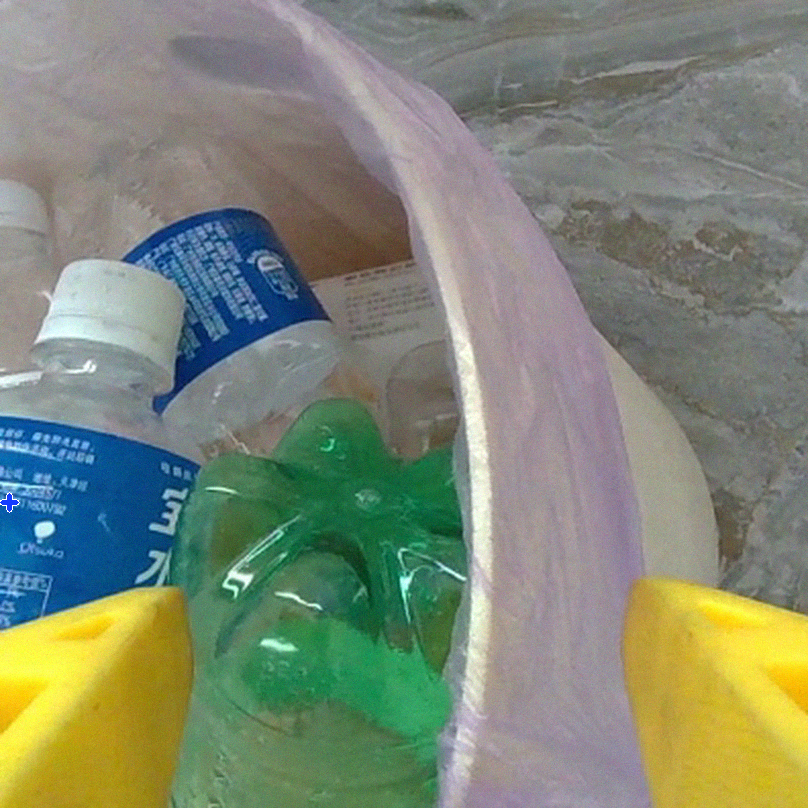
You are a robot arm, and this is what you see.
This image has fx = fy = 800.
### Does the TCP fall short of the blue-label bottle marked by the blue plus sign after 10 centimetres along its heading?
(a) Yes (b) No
(b)

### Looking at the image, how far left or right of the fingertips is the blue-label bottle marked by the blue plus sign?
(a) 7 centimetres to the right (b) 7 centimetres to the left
(b)

